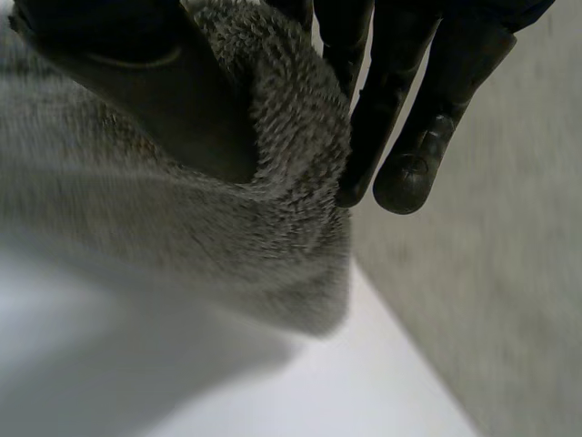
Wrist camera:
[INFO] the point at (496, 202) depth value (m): 0.515
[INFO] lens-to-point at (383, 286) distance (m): 0.593
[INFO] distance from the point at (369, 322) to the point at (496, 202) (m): 0.252
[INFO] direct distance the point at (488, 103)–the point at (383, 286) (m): 0.320
